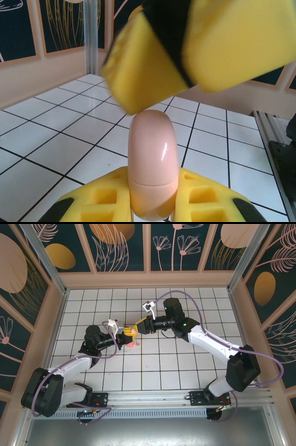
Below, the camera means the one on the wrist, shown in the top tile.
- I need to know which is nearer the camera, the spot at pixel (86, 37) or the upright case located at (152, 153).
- the upright case located at (152, 153)
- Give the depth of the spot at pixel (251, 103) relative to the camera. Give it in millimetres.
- 701 millimetres
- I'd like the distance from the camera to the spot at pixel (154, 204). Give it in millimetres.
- 65 millimetres
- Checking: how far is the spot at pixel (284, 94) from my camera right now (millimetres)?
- 649 millimetres
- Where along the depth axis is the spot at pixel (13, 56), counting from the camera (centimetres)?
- 53.2 centimetres
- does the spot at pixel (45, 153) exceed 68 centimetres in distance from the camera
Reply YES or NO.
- NO
